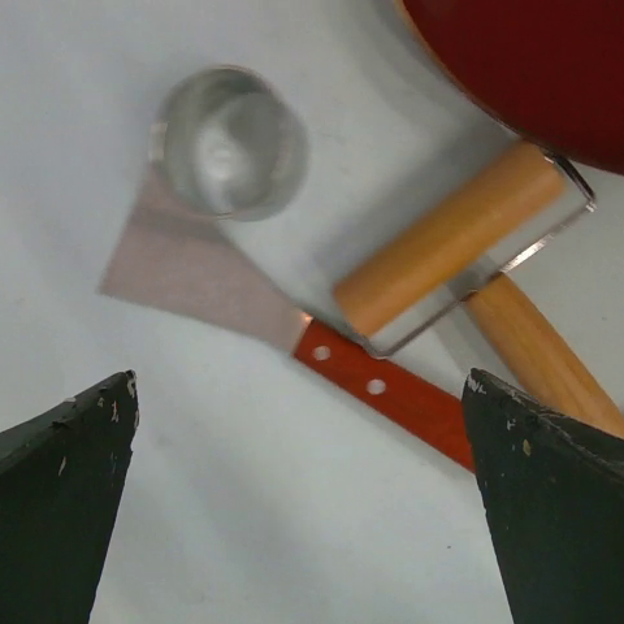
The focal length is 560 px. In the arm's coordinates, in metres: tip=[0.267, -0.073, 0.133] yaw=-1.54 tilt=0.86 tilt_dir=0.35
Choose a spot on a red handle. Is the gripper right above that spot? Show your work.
Red handle: at (412, 403)
Going straight down, the gripper lands at: (396, 335)
Gap right in the picture ≈ 0.011 m
Gap up in the picture ≈ -0.029 m
Picture right, in the arm's axes = (cos(yaw), sin(yaw)) = (cos(-1.54), sin(-1.54)) = (0.031, -1.000)
Picture up, in the arm's axes = (-sin(yaw), cos(yaw)) = (1.000, 0.031)
Move = gap right · picture right + gap up · picture up = 0.011 · (0.031, -1.000) + (-0.029) · (1.000, 0.031) = (-0.029, -0.012) m
New position = tip + move = (0.267, -0.073) + (-0.029, -0.012) = (0.238, -0.085) m
Distance to move = √((-0.029)² + (-0.012)²) = 0.031 m
Lined up (within 0.02 m)? 0.031 ≥ 0.02, so no
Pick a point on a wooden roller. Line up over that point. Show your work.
Wooden roller: at (512, 189)
Going straight down, the gripper lands at: (396, 335)
Gap right in the picture ≈ 0.053 m
Gap up in the picture ≈ 0.063 m
Picture right, in the arm's axes = (cos(yaw), sin(yaw)) = (cos(-1.54), sin(-1.54)) = (0.031, -1.000)
Picture up, in the arm's axes = (-sin(yaw), cos(yaw)) = (1.000, 0.031)
Move = gap right · picture right + gap up · picture up = 0.053 · (0.031, -1.000) + 0.063 · (1.000, 0.031) = (0.065, -0.051) m
New position = tip + move = (0.267, -0.073) + (0.065, -0.051) = (0.332, -0.124) m
Distance to move = √(0.065² + (-0.051)²) = 0.083 m
Lined up before the move (within 0.02 m)? 0.083 ≥ 0.02, so no
